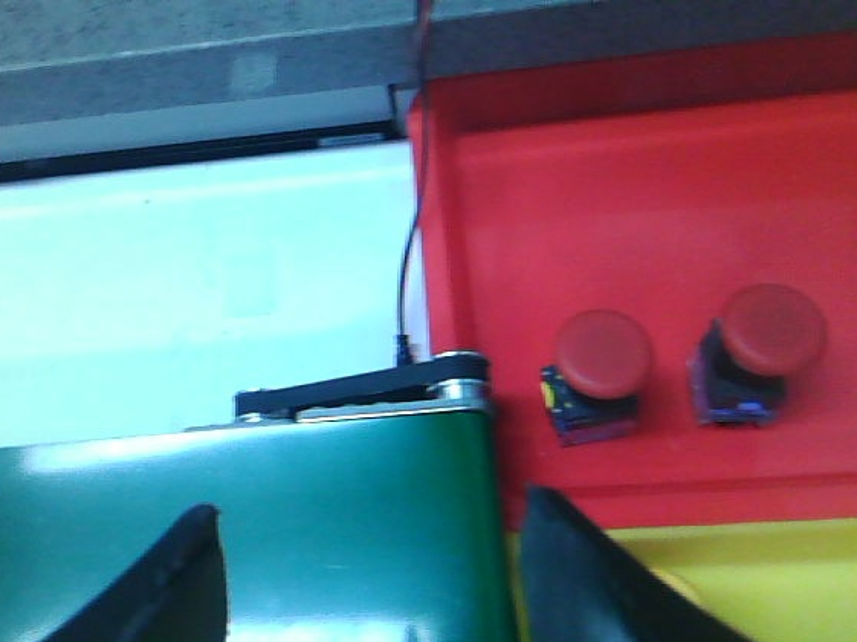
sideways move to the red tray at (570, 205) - Right: 10.8 centimetres
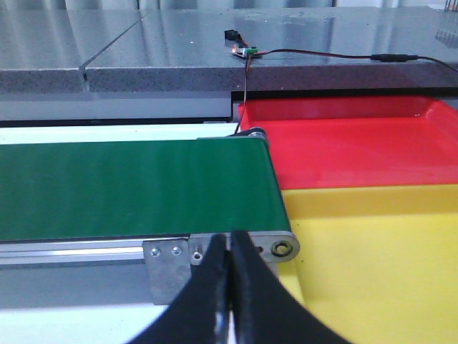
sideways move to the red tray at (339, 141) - Right: 16.1 centimetres
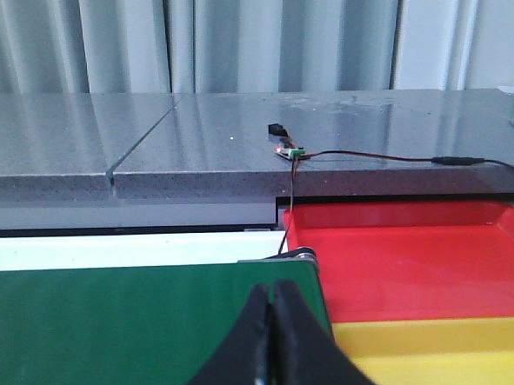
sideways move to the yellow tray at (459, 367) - Right: 16.4 centimetres
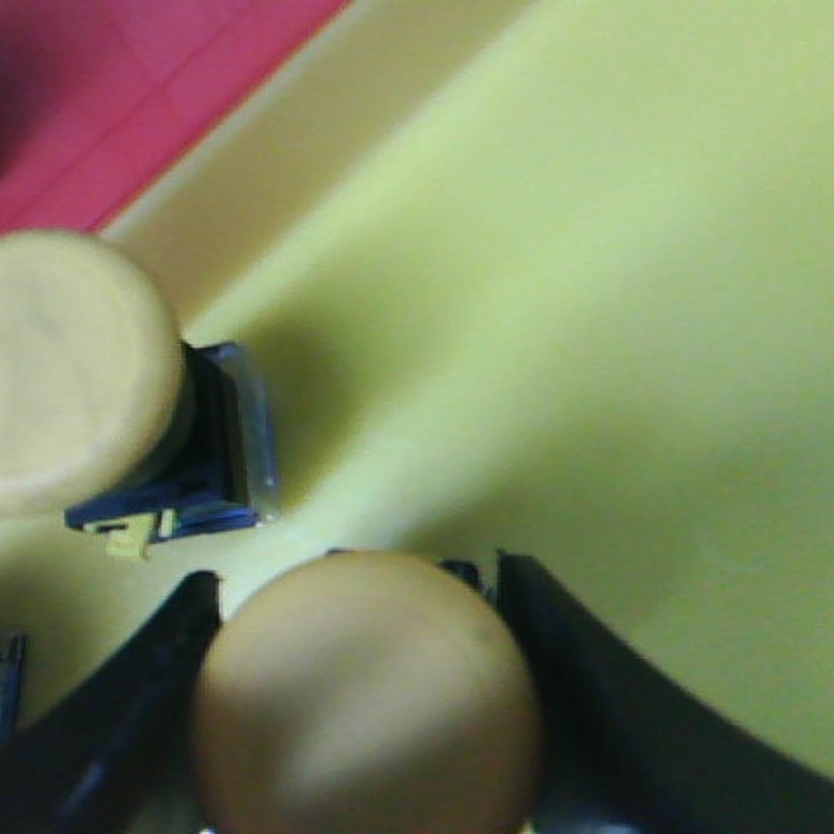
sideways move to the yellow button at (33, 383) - Left: 4.2 centimetres
